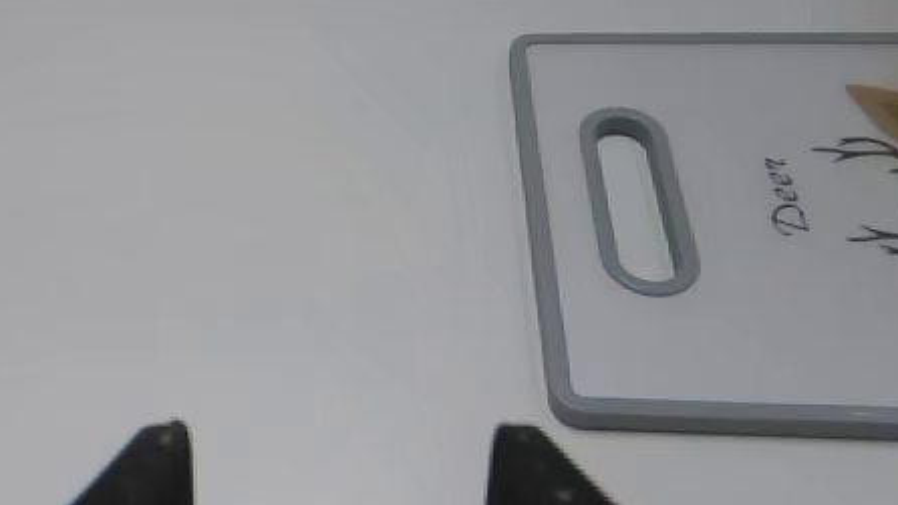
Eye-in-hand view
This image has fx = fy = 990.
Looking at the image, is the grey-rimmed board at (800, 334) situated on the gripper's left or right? Right
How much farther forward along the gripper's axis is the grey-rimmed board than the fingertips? 25.3 cm
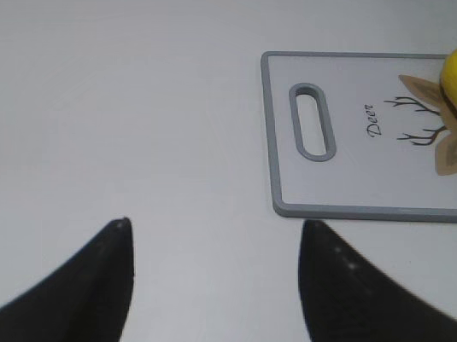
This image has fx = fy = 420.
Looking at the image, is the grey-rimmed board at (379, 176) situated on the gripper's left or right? Right
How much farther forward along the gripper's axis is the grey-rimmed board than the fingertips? 26.2 cm
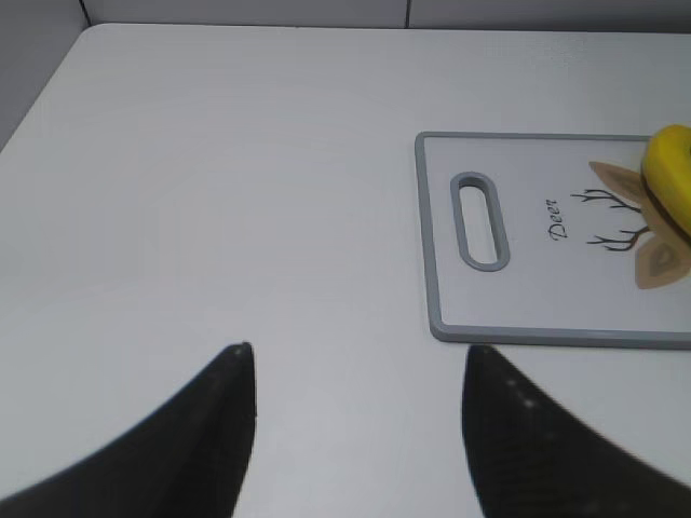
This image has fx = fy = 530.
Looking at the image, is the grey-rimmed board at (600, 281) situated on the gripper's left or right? Right
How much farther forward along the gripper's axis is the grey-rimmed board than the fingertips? 27.0 cm
